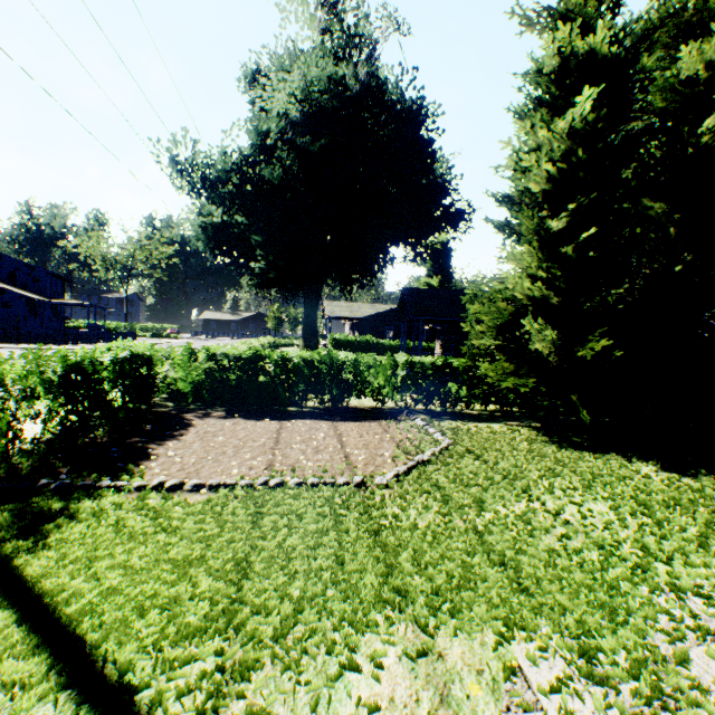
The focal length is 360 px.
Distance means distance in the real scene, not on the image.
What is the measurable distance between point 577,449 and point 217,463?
789 centimetres

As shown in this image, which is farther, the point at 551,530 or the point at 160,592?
the point at 551,530

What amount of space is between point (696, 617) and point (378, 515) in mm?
3234

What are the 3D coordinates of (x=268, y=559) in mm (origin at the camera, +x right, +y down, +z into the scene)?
(-933, 2117, 3754)

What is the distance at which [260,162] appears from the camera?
21.4 meters

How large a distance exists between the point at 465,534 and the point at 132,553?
378 centimetres

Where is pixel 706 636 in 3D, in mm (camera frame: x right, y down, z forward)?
(3004, 2398, 3076)

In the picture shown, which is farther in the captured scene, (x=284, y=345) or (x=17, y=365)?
(x=284, y=345)

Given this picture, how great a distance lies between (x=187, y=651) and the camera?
263 cm

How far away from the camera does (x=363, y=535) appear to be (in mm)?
4277

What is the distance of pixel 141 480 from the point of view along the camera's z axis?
5.51 metres

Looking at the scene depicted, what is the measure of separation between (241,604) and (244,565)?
1.81ft

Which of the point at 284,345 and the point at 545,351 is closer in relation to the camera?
the point at 545,351

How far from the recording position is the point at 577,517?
4.95 metres

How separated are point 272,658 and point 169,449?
5389 mm

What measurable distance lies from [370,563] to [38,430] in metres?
7.77

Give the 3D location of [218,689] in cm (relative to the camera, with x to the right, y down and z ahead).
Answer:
(-92, 220, 237)

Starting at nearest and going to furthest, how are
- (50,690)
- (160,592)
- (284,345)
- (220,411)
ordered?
(50,690)
(160,592)
(220,411)
(284,345)

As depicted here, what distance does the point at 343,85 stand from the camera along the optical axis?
66.6 feet

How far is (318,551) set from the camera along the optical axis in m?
3.86

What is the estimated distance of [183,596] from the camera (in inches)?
124

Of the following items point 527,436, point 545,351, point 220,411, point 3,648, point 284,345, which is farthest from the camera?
point 284,345

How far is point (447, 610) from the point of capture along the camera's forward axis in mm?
3207
